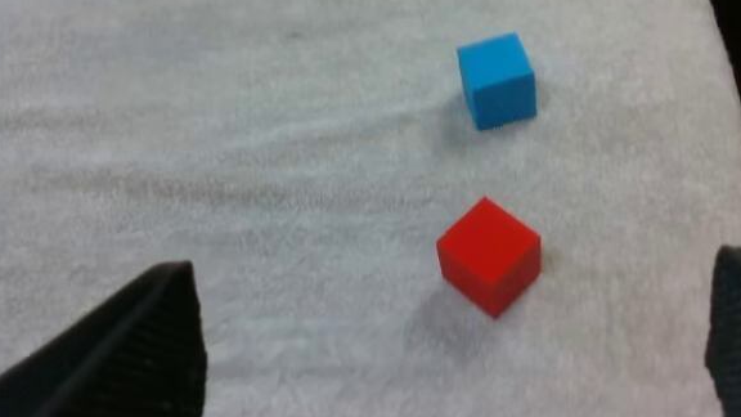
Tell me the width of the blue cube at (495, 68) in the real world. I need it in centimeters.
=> 4.5 centimeters
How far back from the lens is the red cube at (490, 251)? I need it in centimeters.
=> 40.7 centimeters
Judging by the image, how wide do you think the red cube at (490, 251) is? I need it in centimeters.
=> 5.0 centimeters
